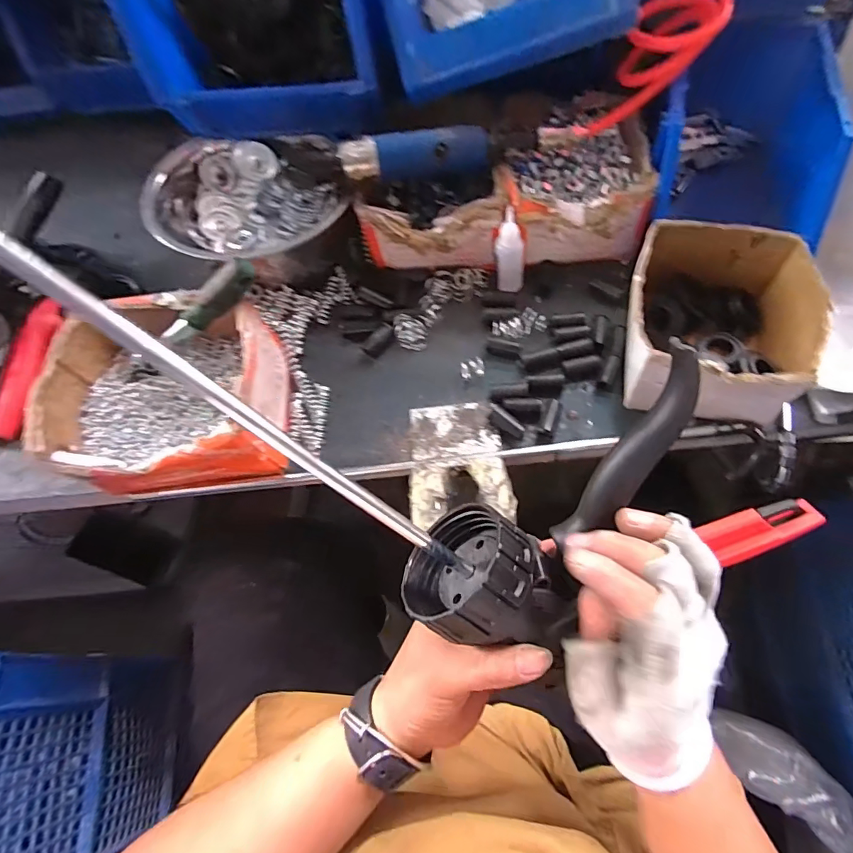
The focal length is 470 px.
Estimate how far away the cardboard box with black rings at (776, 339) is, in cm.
39.6
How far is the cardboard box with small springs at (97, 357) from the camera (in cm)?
38.0
